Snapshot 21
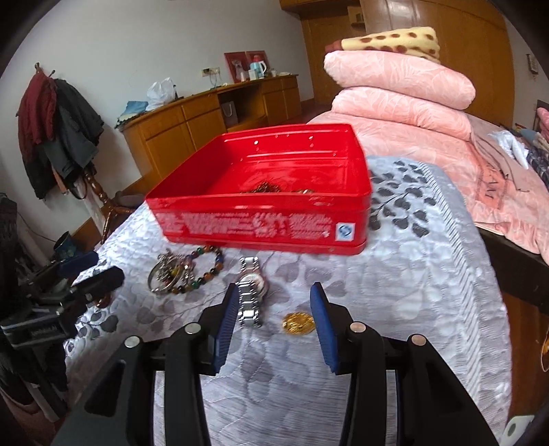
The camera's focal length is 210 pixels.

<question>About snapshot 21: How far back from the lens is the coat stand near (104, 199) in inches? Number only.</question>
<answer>46.4</answer>
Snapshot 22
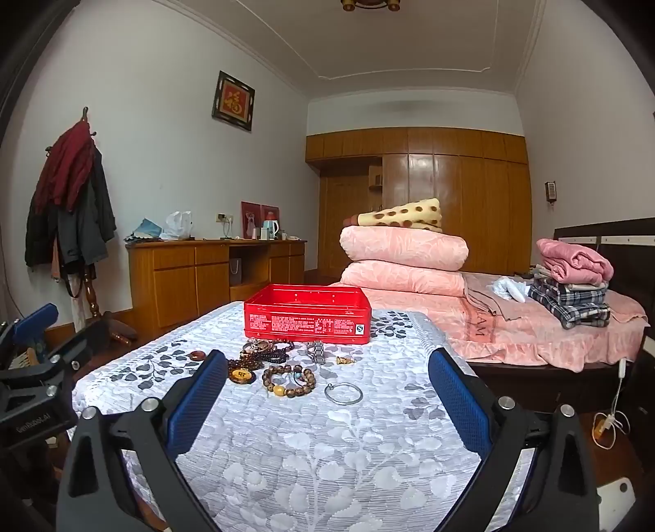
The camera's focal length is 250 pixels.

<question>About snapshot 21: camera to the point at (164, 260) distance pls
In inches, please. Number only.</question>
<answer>8.6</answer>
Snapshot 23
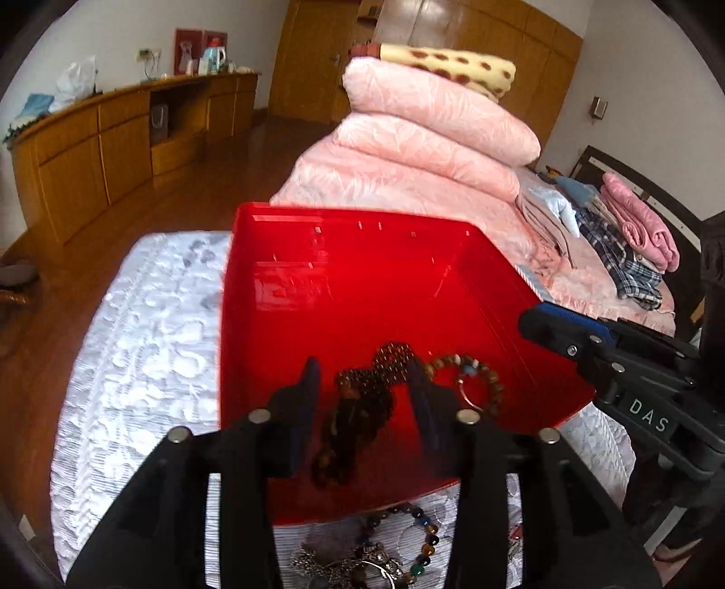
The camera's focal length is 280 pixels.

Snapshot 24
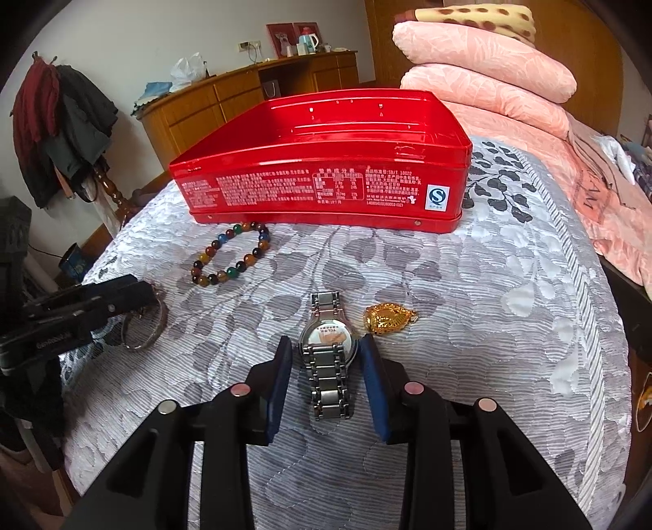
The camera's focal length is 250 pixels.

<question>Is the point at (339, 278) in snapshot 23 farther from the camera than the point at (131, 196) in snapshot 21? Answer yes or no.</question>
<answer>No.</answer>
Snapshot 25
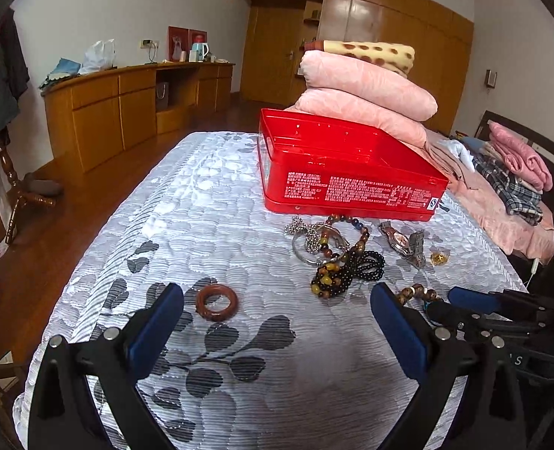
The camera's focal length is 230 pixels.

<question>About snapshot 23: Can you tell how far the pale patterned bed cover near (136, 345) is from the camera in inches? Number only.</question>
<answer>6.5</answer>
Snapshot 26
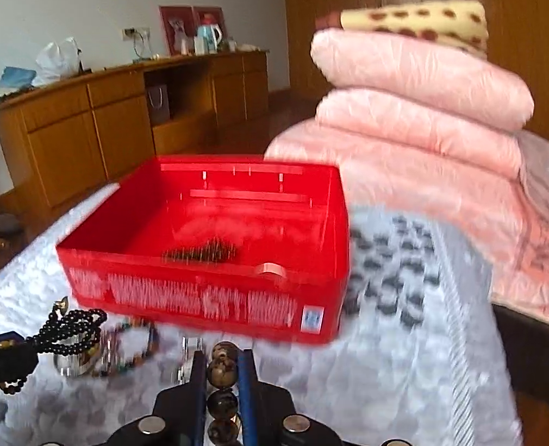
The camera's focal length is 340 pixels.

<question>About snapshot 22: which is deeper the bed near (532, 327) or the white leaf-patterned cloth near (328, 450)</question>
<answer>bed</answer>
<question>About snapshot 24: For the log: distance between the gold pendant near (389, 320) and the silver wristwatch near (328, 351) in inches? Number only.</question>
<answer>1.5</answer>
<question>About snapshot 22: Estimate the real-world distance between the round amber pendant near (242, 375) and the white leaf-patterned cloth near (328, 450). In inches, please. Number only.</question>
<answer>6.9</answer>
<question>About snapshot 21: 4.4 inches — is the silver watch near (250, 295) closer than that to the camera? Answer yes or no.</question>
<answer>No.</answer>
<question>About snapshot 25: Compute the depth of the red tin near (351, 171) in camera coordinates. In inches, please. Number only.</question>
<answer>8.7</answer>
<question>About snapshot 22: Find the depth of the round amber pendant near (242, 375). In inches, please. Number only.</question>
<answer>12.6</answer>
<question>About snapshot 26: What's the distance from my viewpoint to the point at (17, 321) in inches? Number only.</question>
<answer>9.9</answer>
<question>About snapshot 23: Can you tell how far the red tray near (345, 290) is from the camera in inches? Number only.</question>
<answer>10.5</answer>
